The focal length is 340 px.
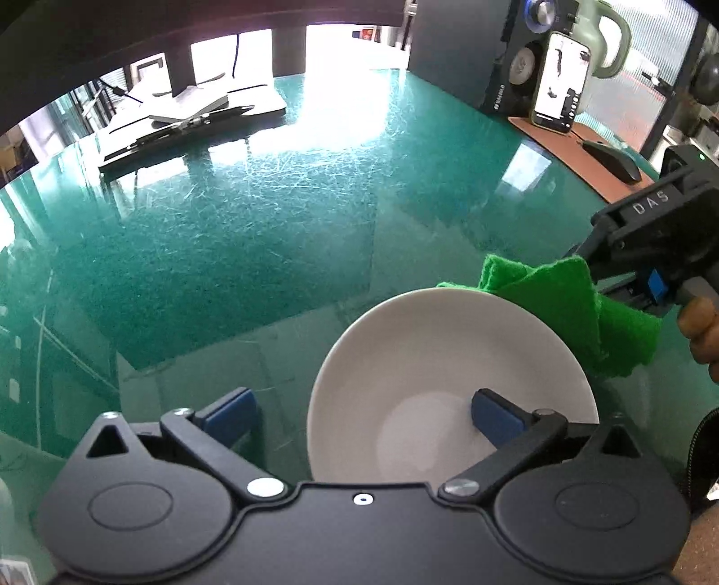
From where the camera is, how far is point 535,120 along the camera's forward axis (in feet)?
1.230

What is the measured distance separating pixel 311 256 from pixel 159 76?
774 millimetres

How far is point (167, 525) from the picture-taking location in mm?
44

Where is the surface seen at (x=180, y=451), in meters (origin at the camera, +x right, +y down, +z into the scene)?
(-0.048, 0.037, 0.073)

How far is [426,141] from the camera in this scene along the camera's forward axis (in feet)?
0.988

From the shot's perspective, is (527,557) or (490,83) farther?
(490,83)

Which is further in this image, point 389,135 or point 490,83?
point 490,83

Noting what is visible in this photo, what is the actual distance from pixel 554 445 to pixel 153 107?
0.473 m

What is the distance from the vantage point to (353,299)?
184mm

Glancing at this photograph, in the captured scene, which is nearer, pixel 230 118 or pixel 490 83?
pixel 230 118

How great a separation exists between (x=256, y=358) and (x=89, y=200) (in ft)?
0.821

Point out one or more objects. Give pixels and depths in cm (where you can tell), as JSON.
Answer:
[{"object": "speaker", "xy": [517, 68], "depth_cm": 33.3}, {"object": "green glass table", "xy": [252, 234]}, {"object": "black mouse", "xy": [614, 158], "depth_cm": 33.5}, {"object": "white bowl", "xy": [432, 360], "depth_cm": 14.4}, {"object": "upright phone", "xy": [560, 88], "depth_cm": 33.2}]

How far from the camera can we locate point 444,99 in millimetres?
389

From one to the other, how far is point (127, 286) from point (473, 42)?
471mm

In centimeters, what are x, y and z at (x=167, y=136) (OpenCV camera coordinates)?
(-20.1, -17.7, 26.6)

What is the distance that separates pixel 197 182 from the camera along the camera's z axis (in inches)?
9.33

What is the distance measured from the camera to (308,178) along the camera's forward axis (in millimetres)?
245

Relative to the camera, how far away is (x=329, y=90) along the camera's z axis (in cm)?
36.7
